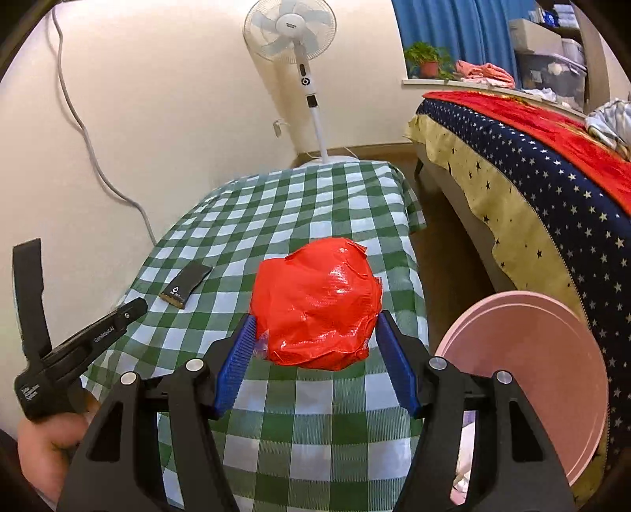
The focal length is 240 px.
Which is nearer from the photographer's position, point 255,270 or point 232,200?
point 255,270

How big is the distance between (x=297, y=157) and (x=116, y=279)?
1.353 metres

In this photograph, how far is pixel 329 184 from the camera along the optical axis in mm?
455

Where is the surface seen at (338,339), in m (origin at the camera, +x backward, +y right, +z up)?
(-0.102, 0.010, -0.035)

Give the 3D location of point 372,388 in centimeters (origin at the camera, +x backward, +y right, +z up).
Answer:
(-16.5, 4.5, -10.1)

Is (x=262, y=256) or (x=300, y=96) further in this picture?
(x=300, y=96)

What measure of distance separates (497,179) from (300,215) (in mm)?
385

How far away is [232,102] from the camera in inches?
28.46

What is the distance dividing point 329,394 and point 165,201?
506mm

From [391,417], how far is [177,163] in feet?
2.061

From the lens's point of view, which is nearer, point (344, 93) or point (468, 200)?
point (468, 200)

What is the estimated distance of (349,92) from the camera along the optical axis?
1.168m

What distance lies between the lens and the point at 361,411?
15.4 cm

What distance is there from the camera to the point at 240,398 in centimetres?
18.6

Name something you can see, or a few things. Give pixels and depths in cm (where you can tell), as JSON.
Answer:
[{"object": "round pink bin", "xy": [524, 373]}, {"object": "green-and-white checked tablecloth", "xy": [299, 205], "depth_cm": 42.6}, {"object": "white standing fan", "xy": [292, 39]}, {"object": "crumpled red wrapper", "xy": [317, 307], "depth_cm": 10.5}, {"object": "star-patterned cover", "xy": [552, 189]}]

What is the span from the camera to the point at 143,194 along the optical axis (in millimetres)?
391

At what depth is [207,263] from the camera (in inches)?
13.85

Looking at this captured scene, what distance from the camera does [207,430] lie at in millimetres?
47
